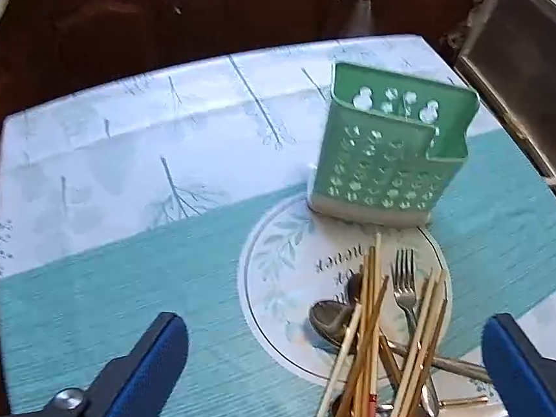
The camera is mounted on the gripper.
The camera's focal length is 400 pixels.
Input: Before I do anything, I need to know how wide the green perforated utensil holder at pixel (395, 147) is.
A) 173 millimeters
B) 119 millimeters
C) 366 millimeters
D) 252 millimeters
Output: B
